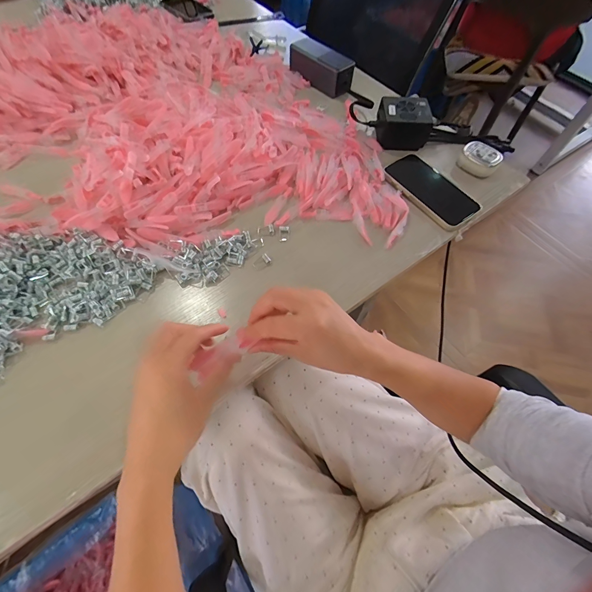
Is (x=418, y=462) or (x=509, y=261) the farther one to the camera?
(x=509, y=261)

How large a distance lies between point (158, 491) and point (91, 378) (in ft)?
0.589

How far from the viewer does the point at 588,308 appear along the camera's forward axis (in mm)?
1295

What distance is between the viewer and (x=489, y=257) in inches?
53.64

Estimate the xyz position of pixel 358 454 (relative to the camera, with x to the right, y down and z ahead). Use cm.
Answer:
(8.2, 20.7, 41.0)

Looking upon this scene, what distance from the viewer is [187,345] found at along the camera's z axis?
0.858ft

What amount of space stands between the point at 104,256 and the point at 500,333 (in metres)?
1.352

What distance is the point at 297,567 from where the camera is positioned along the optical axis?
1.183 feet

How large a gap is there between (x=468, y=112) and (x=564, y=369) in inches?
50.17

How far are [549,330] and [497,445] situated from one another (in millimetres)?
1224

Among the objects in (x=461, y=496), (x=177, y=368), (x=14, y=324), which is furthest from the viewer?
(x=461, y=496)

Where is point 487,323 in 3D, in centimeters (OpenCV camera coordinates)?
(75.8, 10.9, 123.9)

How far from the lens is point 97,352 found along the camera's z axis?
35.6 centimetres

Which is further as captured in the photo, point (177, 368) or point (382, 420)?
point (382, 420)

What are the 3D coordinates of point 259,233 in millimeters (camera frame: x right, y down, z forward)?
(-50, -85, 429)

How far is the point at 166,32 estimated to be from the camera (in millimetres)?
635

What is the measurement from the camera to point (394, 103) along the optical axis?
495mm

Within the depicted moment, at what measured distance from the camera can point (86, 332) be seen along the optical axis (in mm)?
360

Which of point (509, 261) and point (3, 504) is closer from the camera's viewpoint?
point (3, 504)

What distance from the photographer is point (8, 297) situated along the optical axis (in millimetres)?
360

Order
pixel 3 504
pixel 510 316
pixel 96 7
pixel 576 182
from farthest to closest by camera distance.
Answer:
pixel 576 182 → pixel 510 316 → pixel 96 7 → pixel 3 504

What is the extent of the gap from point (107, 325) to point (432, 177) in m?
0.503

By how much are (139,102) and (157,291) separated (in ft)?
1.169
